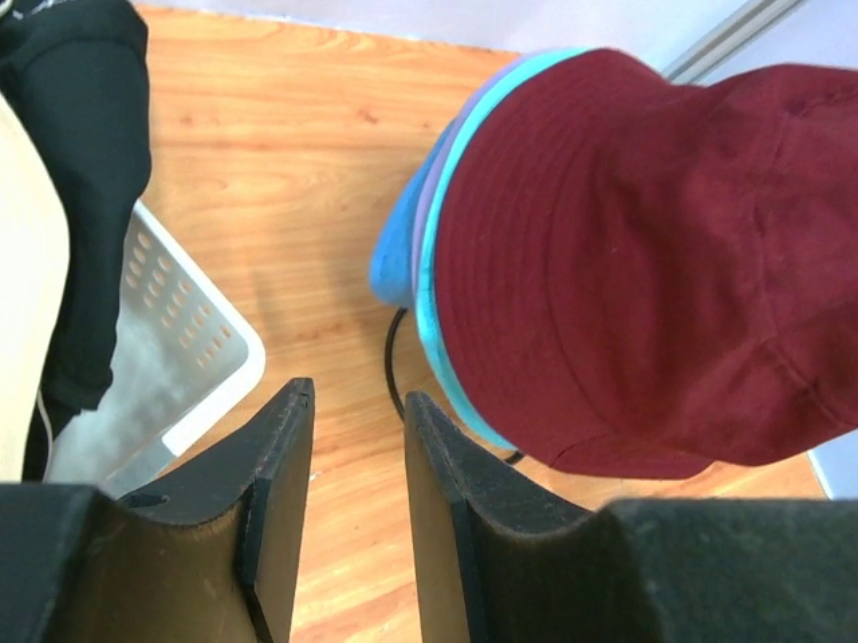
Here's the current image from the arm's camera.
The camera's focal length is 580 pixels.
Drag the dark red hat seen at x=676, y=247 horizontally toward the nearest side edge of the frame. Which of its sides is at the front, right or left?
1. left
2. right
2. right
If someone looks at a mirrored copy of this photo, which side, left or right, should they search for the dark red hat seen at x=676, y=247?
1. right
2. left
2. left
